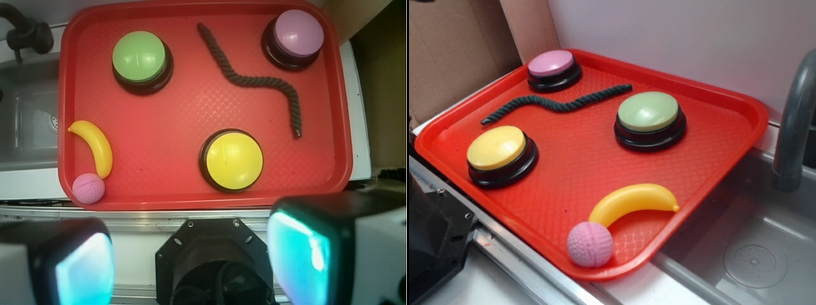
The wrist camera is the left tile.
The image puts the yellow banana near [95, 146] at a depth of 28.4 cm.
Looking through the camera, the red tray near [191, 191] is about 29.4 cm away.
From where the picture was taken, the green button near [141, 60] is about 27.3 cm away.
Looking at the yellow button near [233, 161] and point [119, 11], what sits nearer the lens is the yellow button near [233, 161].
